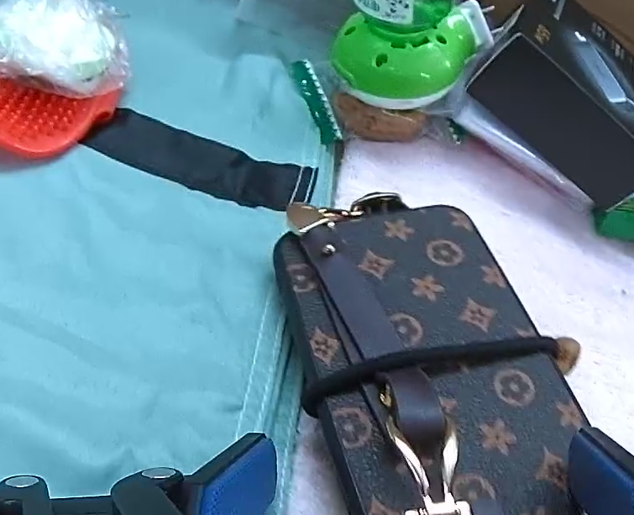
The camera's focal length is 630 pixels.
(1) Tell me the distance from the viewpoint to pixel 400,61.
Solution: 10.6 in
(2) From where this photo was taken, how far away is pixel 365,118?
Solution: 11.7 in
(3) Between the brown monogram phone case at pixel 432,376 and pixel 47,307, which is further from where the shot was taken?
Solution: pixel 47,307
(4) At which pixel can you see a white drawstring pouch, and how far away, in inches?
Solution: white drawstring pouch not visible
